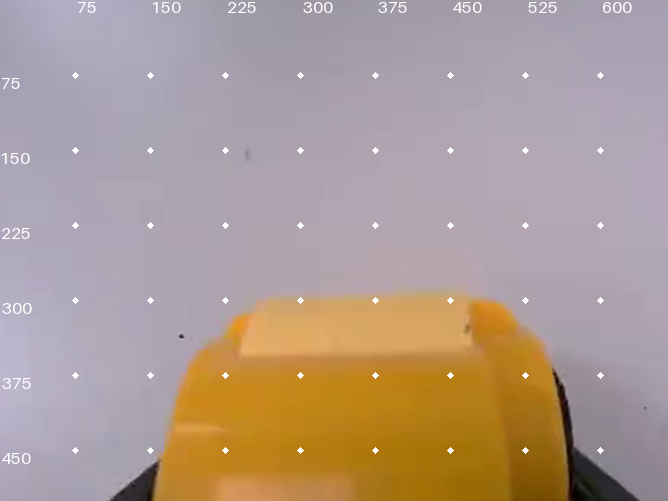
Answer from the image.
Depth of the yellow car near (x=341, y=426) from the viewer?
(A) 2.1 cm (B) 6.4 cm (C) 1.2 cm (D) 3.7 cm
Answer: B
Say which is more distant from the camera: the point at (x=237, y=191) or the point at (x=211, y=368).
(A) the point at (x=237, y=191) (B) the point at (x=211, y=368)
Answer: A
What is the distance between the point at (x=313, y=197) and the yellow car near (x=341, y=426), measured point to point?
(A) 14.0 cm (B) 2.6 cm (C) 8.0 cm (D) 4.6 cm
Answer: C
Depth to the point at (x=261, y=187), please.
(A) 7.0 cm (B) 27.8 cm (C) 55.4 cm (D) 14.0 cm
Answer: D
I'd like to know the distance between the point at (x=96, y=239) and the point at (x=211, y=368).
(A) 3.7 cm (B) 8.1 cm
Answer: B
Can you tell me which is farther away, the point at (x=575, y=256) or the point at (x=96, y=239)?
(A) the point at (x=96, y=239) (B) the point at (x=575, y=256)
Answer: A
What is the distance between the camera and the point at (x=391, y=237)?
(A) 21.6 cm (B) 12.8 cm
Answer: B
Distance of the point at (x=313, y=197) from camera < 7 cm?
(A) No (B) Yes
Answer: A
